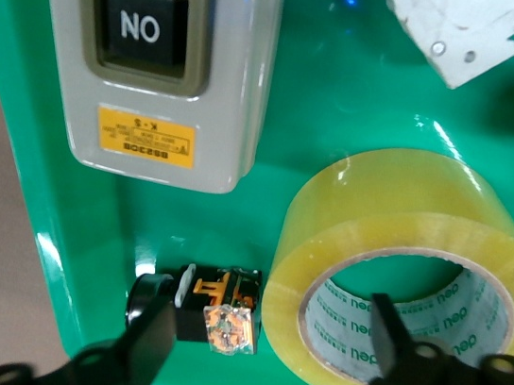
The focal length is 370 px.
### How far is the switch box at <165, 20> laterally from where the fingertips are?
23 millimeters to the left, more or less.

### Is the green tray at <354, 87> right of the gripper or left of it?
right

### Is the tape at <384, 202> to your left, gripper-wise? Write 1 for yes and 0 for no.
0

